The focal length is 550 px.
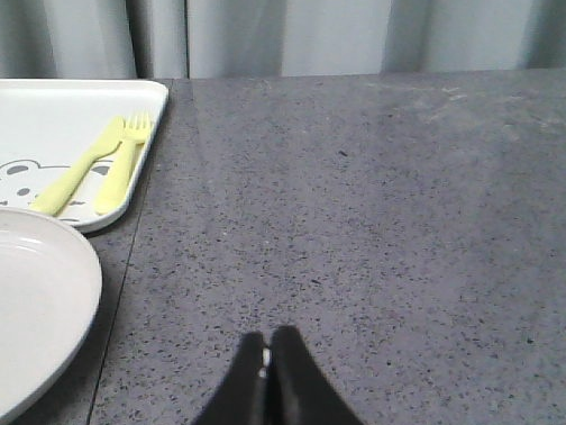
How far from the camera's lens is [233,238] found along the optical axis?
0.393 meters

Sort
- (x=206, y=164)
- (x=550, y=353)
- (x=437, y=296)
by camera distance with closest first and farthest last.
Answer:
(x=550, y=353), (x=437, y=296), (x=206, y=164)

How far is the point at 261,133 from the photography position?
534mm

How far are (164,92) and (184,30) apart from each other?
0.094 meters

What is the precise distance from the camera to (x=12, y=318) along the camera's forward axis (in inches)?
12.78

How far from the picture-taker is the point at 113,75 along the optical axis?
0.640 metres

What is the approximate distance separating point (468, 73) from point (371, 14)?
0.138 m

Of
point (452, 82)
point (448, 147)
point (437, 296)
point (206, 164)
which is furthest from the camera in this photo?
point (452, 82)

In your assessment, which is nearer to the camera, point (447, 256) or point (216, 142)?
point (447, 256)

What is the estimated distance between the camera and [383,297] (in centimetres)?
34.6

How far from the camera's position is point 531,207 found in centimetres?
43.3

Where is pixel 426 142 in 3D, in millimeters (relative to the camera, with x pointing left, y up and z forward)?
(-133, 65, 522)

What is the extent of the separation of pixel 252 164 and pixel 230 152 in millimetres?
31

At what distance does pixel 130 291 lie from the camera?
0.348 metres

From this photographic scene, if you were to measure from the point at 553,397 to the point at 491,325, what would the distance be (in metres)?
0.052

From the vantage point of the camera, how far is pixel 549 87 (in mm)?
633

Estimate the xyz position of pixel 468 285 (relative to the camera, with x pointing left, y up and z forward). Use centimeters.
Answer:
(-11.8, -4.6, 35.8)

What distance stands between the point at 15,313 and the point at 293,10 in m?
0.460

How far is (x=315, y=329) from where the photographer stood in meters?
0.323

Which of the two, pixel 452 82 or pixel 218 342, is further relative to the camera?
pixel 452 82

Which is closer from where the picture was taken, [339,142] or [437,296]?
[437,296]

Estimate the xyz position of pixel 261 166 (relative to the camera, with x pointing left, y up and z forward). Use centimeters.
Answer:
(1.9, 4.0, 48.0)

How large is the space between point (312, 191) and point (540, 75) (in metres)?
0.375
